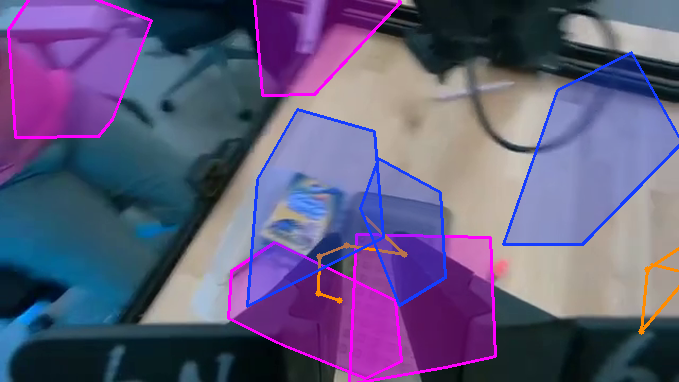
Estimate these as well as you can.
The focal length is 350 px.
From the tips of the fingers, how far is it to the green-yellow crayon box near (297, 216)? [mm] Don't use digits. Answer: three hundred twenty-seven millimetres
